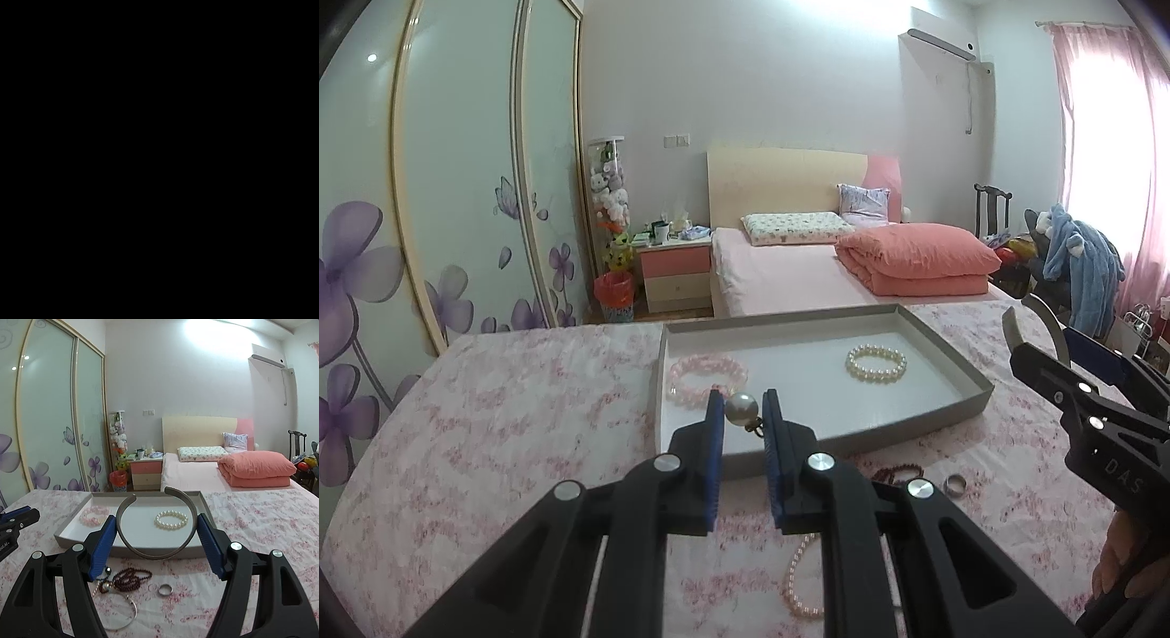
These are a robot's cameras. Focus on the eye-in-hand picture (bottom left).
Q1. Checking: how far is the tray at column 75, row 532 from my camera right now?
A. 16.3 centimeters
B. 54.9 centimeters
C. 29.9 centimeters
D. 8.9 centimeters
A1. C. 29.9 centimeters

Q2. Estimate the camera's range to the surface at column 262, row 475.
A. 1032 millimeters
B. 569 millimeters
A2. A. 1032 millimeters

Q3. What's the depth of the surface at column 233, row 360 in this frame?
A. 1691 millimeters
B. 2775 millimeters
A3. A. 1691 millimeters

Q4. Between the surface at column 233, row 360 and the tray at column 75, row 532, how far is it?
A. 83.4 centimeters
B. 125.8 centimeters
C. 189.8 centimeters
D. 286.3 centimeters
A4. D. 286.3 centimeters

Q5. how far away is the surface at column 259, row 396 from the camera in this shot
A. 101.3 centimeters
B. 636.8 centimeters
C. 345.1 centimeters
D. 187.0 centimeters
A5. D. 187.0 centimeters

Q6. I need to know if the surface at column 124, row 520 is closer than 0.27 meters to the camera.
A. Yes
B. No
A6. B. No

